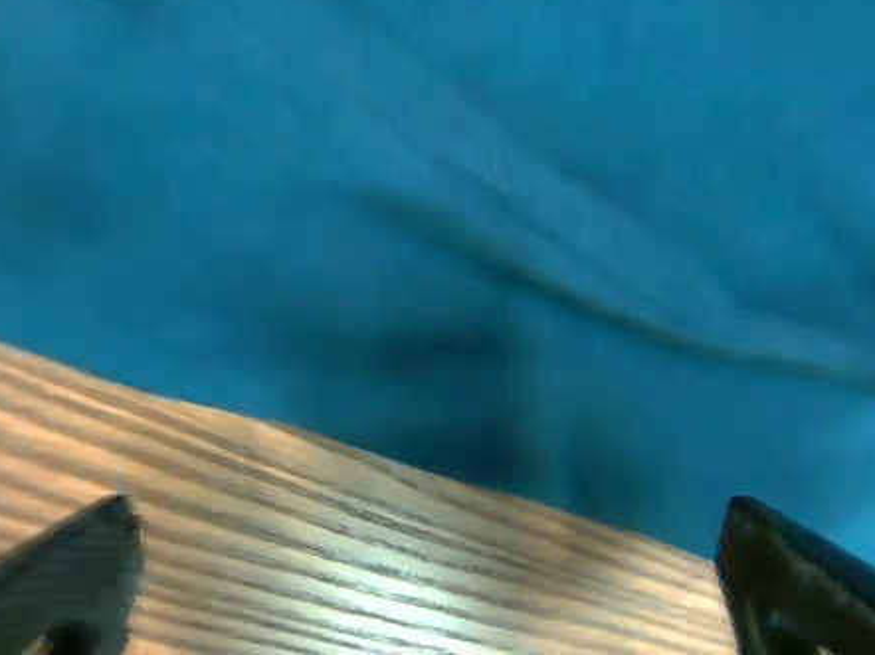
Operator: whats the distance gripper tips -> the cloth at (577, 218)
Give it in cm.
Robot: Around 12.4 cm
